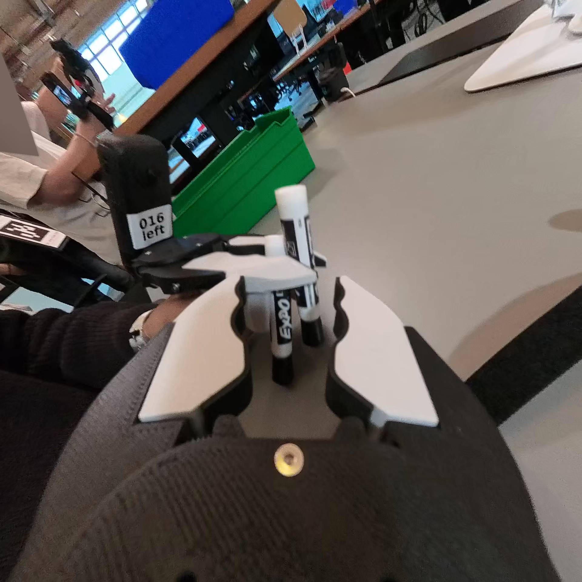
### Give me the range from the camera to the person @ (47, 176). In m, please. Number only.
0.702

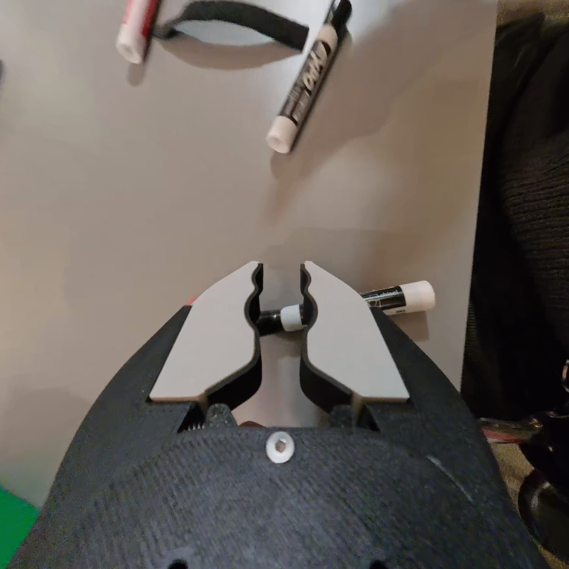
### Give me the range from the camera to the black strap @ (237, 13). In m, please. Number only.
0.188

